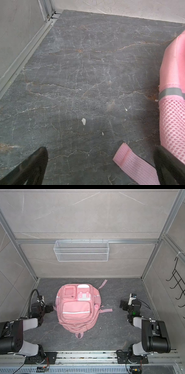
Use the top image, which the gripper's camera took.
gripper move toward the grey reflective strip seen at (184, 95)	right by 4.0 inches; up by 1.0 inches; forward by 2.1 inches
